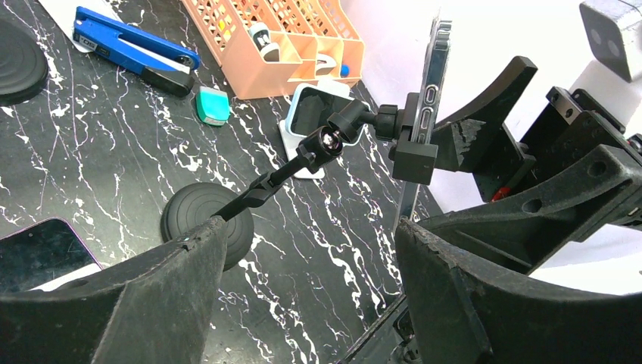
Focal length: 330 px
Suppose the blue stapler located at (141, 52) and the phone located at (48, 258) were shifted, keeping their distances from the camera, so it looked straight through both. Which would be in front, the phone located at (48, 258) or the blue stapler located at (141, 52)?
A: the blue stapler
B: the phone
B

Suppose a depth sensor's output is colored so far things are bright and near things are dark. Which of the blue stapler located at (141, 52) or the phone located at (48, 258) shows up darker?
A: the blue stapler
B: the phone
B

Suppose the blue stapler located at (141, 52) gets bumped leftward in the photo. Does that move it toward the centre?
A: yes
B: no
B

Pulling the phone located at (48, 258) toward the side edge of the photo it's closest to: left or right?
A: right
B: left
B

